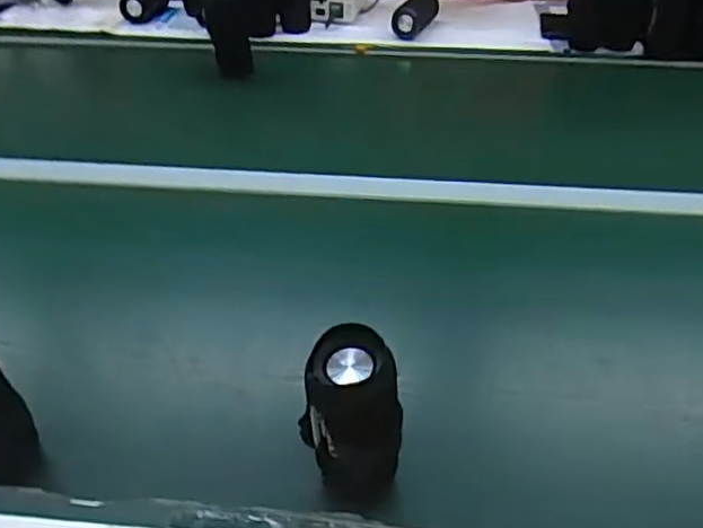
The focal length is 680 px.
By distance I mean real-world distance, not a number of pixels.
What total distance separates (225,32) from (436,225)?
0.569 m

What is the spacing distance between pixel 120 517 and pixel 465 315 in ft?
2.017

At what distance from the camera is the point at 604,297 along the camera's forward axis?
2.991 ft

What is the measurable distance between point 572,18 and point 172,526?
1274 millimetres

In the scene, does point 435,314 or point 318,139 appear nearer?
point 435,314

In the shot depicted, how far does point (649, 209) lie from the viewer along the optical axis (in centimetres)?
89.0

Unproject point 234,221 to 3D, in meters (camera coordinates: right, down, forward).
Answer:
(-0.203, -0.073, 1.181)

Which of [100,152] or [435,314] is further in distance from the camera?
[100,152]

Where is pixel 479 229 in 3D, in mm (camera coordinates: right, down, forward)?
(188, -50, 1013)

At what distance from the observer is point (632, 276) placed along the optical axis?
891 mm

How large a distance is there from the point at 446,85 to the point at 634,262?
83.7cm

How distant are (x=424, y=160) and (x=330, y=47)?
37.1 centimetres

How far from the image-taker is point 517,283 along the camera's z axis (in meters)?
0.983

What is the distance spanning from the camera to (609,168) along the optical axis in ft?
5.532

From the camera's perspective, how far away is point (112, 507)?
53.0 cm

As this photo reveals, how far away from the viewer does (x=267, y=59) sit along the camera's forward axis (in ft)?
4.840

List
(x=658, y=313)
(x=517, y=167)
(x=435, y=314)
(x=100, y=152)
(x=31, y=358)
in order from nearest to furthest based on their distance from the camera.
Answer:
(x=658, y=313)
(x=435, y=314)
(x=31, y=358)
(x=100, y=152)
(x=517, y=167)

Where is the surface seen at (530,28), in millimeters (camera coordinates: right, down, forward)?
(391, -512, 1517)

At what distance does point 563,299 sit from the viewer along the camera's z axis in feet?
3.103

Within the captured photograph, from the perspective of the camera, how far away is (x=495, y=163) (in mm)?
1692

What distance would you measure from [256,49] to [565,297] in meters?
0.857

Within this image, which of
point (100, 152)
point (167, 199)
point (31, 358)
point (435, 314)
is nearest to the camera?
point (435, 314)

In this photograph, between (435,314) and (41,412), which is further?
(41,412)
